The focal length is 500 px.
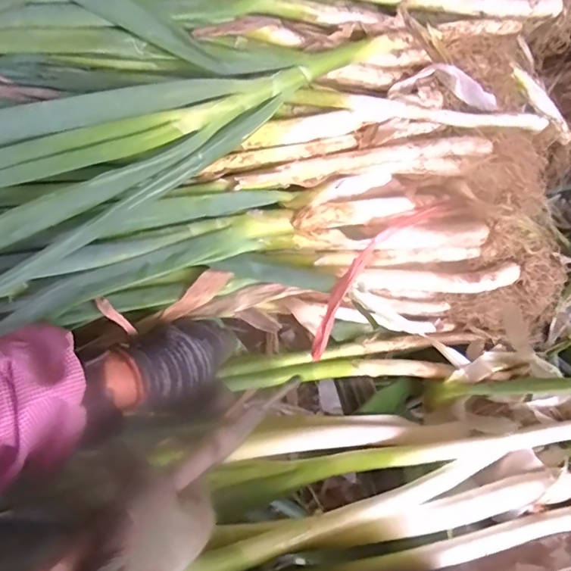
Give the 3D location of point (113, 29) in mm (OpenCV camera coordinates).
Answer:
(-143, -213, 413)

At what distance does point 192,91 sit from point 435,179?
0.27 metres

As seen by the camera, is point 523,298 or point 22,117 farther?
point 523,298

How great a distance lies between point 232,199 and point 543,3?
16.15 inches

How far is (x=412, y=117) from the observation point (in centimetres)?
50.1

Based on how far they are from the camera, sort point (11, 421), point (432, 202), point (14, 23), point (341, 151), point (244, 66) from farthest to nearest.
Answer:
point (432, 202) > point (341, 151) > point (244, 66) > point (14, 23) > point (11, 421)

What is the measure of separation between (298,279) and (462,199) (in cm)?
20.3

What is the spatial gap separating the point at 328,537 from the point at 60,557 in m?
0.21

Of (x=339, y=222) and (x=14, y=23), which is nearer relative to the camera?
(x=14, y=23)

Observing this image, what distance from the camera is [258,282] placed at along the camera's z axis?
19.88 inches

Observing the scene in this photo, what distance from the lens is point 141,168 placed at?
42.4 centimetres

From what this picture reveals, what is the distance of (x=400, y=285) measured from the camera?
1.767 feet

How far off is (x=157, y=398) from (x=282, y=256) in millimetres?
203

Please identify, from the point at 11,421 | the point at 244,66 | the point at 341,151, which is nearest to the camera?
the point at 11,421

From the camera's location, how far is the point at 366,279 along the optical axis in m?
0.53

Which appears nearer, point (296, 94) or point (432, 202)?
point (296, 94)

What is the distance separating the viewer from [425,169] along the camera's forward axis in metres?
0.52

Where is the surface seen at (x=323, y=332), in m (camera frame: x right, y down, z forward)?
(0.038, 0.046, 0.488)

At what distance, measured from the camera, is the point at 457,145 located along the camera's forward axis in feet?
1.66

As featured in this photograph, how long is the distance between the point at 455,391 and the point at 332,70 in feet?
1.16

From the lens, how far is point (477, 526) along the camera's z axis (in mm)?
453

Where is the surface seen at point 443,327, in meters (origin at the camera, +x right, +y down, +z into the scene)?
(0.181, 0.048, 0.570)

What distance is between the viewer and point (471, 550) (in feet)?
1.45
